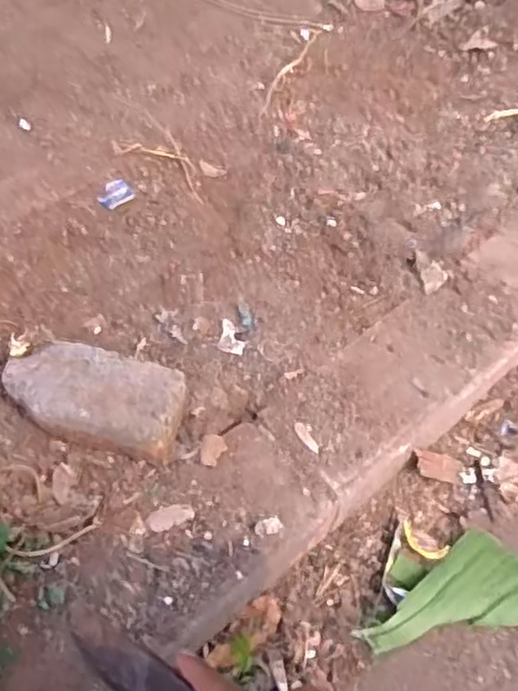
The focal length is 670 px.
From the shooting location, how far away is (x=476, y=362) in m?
0.880

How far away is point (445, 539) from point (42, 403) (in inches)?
20.68

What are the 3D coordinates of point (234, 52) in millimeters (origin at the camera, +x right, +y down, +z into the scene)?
(-53, -557, 1320)

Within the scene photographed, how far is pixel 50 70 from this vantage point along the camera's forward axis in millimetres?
1214

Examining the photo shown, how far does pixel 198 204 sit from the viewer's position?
1.049 metres

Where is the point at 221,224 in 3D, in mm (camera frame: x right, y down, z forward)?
(-61, -181, 1028)

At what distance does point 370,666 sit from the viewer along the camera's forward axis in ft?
2.477

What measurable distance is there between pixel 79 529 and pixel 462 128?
934 millimetres

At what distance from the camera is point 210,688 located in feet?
1.149

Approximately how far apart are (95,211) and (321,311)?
38.6 centimetres

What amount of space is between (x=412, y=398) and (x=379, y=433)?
0.067m

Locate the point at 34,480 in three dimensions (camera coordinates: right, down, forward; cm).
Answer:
(-24.9, 14.9, 71.2)

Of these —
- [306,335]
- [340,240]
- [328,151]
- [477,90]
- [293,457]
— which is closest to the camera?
[293,457]

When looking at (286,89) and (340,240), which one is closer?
(340,240)

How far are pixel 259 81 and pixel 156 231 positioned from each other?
436mm

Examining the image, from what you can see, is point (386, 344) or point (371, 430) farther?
point (386, 344)

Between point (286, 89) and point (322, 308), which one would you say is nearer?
point (322, 308)

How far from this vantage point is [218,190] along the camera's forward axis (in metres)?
1.073

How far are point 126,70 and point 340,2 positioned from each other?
19.88 inches

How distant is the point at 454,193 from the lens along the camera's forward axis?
43.05 inches

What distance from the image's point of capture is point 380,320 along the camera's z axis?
91.7 centimetres

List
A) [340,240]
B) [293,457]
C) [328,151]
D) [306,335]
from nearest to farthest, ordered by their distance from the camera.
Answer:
[293,457]
[306,335]
[340,240]
[328,151]

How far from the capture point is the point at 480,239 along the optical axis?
102.7 cm
